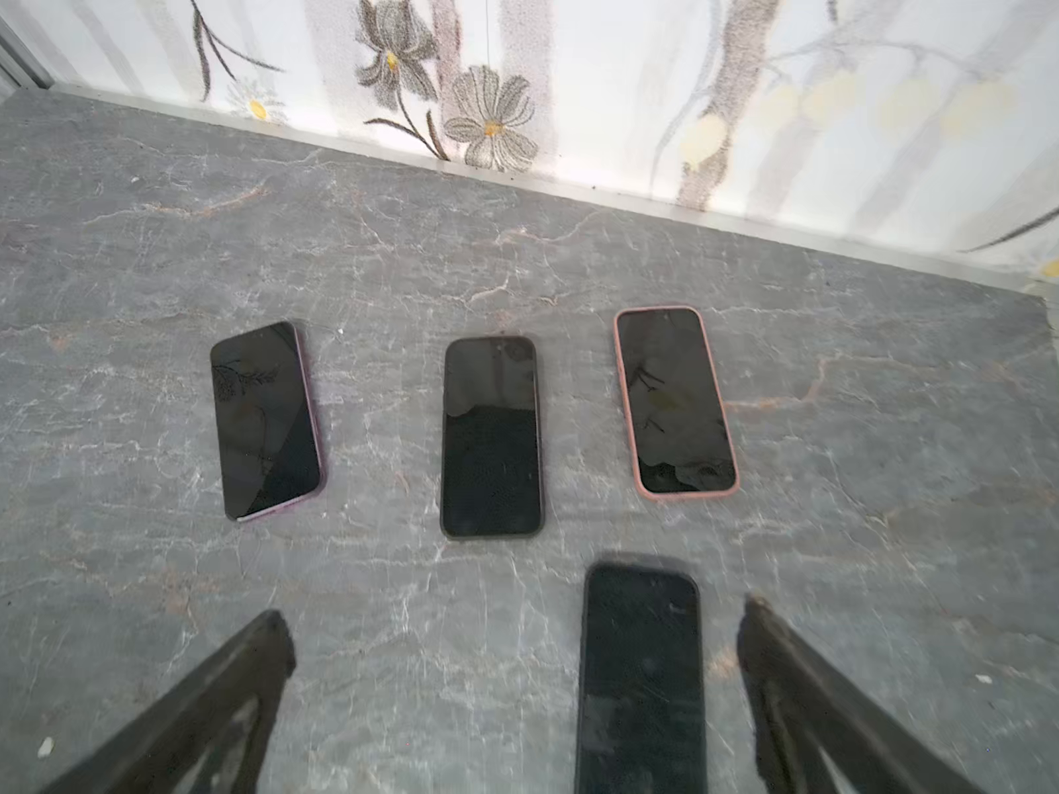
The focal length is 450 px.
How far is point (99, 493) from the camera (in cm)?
33.3
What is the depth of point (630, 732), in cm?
26.3
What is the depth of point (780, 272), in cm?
41.1
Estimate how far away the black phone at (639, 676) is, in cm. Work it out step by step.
Real size ≈ 7.5 cm
Opposite edges: (579, 676), (703, 676)
Apparent size = 703 - 579 = 124 px
Distance = focal length * real size / apparent size = 450 * 7.5 / 124 = 27.2 cm
